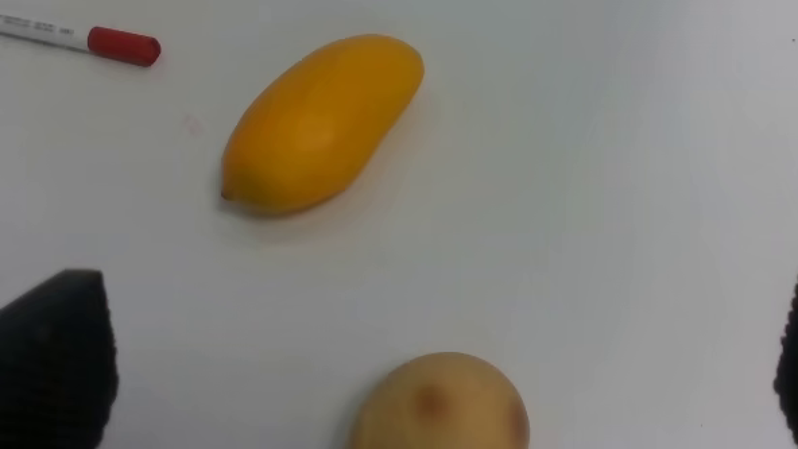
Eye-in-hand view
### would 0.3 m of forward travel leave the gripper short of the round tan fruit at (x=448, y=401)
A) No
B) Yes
A) No

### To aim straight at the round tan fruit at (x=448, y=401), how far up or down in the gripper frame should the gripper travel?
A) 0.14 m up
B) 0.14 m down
B) 0.14 m down

